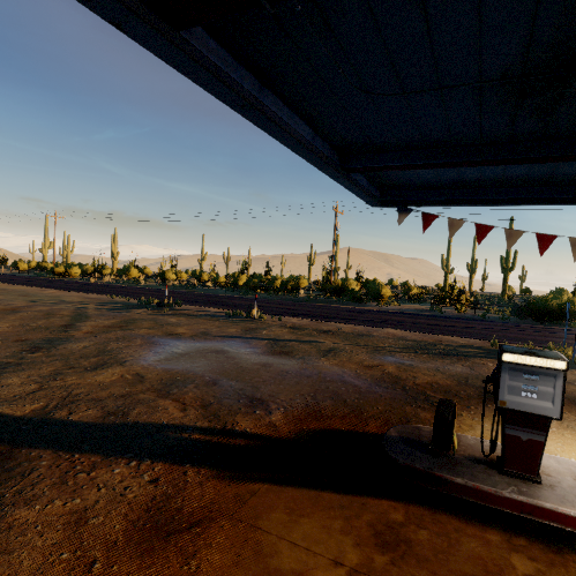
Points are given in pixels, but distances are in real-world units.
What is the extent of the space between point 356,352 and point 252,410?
216 inches

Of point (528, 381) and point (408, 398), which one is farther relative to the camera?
point (408, 398)

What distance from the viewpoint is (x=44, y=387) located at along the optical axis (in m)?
7.28

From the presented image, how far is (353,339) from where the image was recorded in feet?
43.6

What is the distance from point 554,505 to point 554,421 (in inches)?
131

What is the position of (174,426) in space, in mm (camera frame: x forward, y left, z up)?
(5759, 1733, -2149)

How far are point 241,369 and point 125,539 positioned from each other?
5666 mm

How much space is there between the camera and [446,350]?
12.0 meters

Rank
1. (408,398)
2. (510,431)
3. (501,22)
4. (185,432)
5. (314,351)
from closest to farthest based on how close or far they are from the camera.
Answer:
(501,22), (510,431), (185,432), (408,398), (314,351)

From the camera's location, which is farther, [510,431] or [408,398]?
[408,398]

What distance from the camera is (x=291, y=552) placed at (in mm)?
3323

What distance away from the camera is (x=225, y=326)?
50.2 ft

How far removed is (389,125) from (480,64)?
1.41 metres

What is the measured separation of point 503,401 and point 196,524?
3.70 metres

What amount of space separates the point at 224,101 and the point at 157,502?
13.4ft

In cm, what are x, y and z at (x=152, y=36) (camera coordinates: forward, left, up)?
(253, 89, 166)

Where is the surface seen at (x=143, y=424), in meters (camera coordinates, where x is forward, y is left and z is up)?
(5.77, 2.21, -2.11)

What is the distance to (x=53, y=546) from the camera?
3294mm

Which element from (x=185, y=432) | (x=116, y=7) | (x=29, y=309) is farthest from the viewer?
(x=29, y=309)

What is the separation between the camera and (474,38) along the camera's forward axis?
2.66 m

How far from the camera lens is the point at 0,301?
20231mm

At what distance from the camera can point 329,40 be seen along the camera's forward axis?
2.87 metres

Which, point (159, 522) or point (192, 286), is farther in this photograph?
point (192, 286)
